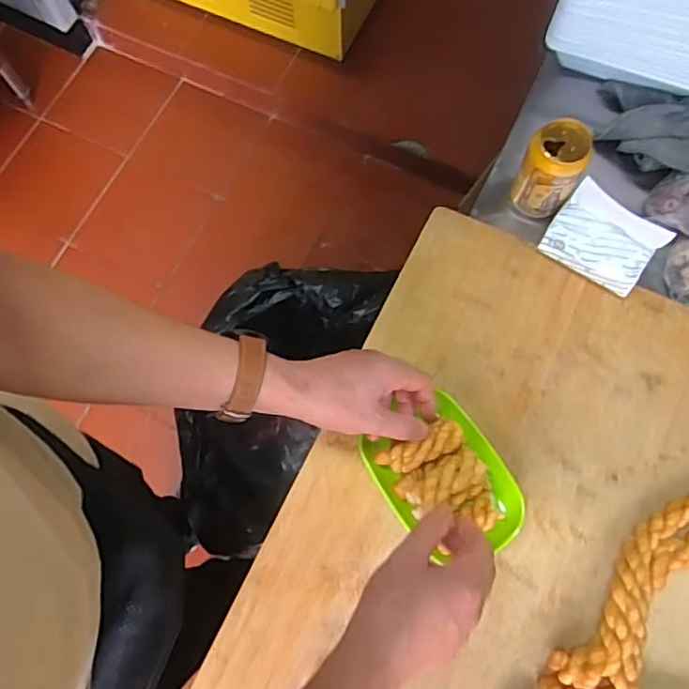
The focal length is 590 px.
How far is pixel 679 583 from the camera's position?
587mm

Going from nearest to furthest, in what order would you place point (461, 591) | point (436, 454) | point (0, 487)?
point (0, 487) < point (461, 591) < point (436, 454)

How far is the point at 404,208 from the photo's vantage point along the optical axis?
1.553 m

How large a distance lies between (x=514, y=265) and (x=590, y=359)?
135mm

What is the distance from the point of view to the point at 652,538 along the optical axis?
1.871 ft

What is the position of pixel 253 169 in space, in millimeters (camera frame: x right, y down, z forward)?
(-254, -490, 1656)

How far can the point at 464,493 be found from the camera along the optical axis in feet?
1.884

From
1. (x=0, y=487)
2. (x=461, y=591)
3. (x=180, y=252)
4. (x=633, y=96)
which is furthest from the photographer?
(x=180, y=252)

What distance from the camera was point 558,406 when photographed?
63.1cm

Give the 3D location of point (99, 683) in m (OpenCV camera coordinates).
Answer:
(-0.191, 0.266, 0.463)

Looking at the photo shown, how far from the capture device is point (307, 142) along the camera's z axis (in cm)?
169.5

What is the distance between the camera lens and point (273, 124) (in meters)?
1.708

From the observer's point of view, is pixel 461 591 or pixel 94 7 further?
pixel 94 7

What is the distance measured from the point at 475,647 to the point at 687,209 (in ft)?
1.708

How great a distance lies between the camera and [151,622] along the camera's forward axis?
48.1 centimetres

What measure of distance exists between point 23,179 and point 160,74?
1.678ft

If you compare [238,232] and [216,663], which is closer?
[216,663]

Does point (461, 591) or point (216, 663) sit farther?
point (216, 663)

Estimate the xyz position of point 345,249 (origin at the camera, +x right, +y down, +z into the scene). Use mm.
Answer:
(4, -248, 1544)

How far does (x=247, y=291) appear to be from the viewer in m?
1.035

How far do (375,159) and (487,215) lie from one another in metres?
0.948

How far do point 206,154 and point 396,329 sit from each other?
1198 mm

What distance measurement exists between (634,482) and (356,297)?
1.771 ft
